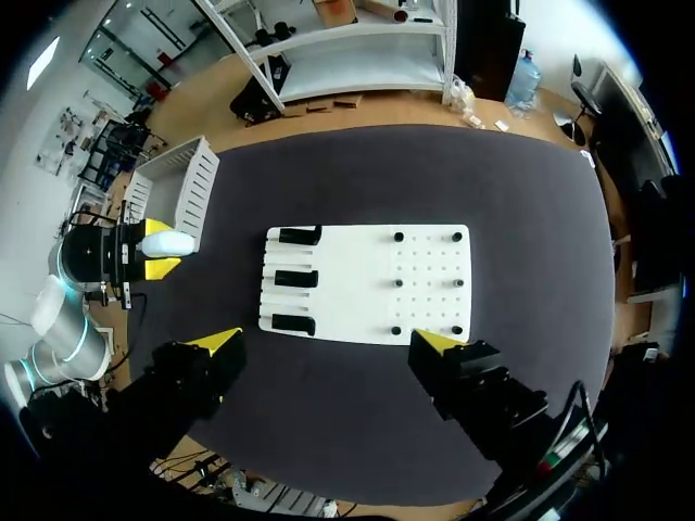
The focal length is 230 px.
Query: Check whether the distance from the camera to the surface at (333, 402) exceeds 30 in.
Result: no
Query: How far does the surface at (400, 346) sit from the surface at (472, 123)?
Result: 55.4 in
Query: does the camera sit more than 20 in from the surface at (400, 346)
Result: no
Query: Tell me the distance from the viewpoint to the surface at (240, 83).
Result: 68.8 in
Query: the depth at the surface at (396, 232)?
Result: 11.4 in
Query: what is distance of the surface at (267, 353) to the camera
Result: 12.5 in
